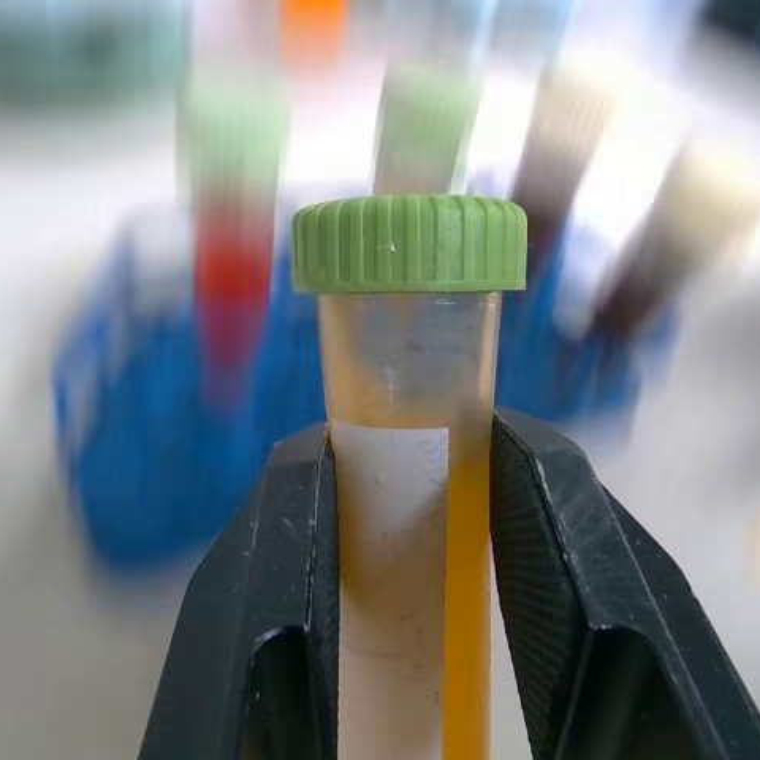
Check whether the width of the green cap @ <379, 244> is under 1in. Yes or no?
Yes
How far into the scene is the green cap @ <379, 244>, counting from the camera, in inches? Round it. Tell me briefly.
Roughly 3in from the viewpoint.
